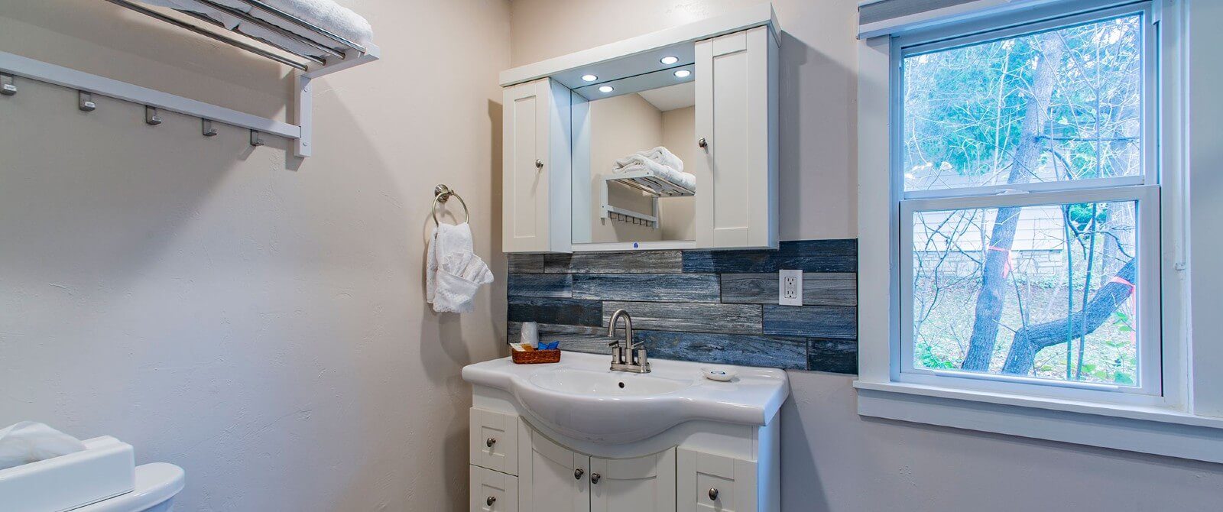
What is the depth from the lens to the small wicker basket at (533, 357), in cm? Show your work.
Edges: (511, 356), (561, 356)
True span across the view: about 16.5 cm
Apparent span = 561 - 511 = 50 px
Focal length: about 550 px
Distance from the camera = focal length * true span / apparent span = 550 * 16.5 / 50 = 181.5 cm
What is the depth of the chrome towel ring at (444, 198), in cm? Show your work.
Edges: (437, 184), (437, 224)
True span across the view: about 13.1 cm
Apparent span = 224 - 184 = 40 px
Distance from the camera = focal length * true span / apparent span = 550 * 13.1 / 40 = 180.1 cm
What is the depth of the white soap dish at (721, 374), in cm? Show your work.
Edges: (702, 372), (736, 376)
True span across the view: about 9.5 cm
Apparent span = sqrt((736 - 702)^2 + (376 - 372)^2) = 34 px
Distance from the camera = focal length * true span / apparent span = 550 * 9.5 / 34 = 153.7 cm
